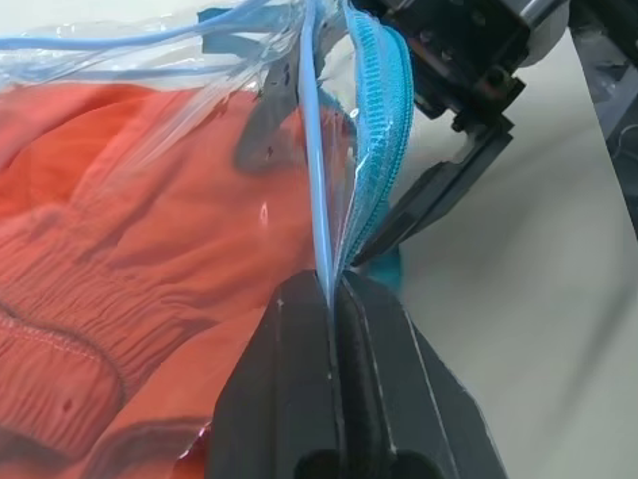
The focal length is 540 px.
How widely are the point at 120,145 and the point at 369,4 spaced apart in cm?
10.1

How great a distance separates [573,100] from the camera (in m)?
0.29

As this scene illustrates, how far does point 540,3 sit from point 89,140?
15.8 centimetres

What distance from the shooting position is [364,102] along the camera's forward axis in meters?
0.11

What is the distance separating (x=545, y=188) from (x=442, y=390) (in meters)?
0.20

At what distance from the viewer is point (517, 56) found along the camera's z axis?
0.561 ft

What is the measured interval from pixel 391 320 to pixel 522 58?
0.447ft

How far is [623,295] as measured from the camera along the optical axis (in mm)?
206

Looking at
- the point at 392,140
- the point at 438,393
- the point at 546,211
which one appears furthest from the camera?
the point at 546,211

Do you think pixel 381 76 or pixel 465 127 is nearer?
pixel 381 76

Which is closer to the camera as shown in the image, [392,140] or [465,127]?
[392,140]

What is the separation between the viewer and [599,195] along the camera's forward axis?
0.24 meters

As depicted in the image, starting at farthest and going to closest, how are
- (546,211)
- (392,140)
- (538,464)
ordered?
(546,211)
(538,464)
(392,140)

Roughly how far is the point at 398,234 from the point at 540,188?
8.5 centimetres

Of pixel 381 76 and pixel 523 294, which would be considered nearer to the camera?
pixel 381 76

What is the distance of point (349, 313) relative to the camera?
7.7cm

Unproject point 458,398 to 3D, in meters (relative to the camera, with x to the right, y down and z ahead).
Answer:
(0.017, 0.019, 0.064)

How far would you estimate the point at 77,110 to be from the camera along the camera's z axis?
0.21 metres

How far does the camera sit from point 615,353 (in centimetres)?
18.9

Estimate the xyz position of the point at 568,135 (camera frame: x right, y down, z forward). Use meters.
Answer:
(0.123, -0.051, 0.271)

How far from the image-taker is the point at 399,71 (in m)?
0.12

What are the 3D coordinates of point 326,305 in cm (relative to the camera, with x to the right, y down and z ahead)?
(0.1, 1.0, 7.8)
